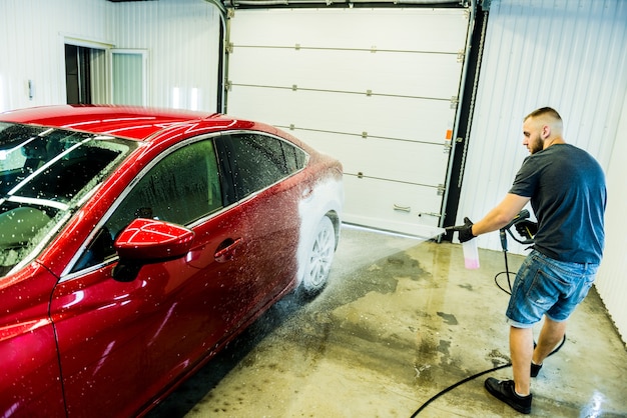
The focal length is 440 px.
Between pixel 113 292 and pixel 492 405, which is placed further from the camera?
pixel 492 405

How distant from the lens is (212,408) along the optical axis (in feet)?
8.29

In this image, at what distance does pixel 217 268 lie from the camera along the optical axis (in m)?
2.28

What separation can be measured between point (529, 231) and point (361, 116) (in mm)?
3515

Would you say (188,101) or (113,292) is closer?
(113,292)

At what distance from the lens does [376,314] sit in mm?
3805

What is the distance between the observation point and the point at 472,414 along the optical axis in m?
2.66

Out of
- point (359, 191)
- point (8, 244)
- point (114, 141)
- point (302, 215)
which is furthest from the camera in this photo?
point (359, 191)

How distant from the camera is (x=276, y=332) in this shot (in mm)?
3361

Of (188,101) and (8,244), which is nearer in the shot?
(8,244)

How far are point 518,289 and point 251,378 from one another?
5.68 feet

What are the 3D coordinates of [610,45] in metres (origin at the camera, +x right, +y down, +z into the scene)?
(3.38, -1.86, 5.02)

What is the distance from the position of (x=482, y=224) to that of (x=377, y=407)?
1280mm

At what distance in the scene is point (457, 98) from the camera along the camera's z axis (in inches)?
222

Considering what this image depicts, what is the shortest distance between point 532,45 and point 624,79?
1078 millimetres

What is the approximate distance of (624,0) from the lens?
4895 mm

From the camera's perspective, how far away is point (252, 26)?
6.47 metres

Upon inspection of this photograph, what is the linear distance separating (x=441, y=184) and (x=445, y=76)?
1.39m

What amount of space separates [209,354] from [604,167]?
513 cm

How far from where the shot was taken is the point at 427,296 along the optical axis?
425 centimetres

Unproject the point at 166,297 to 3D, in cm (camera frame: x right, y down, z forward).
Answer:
(-65, 39, 195)

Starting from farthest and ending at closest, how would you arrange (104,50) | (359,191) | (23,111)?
(104,50)
(359,191)
(23,111)

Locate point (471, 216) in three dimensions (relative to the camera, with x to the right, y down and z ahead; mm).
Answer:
(2106, 100, 5898)
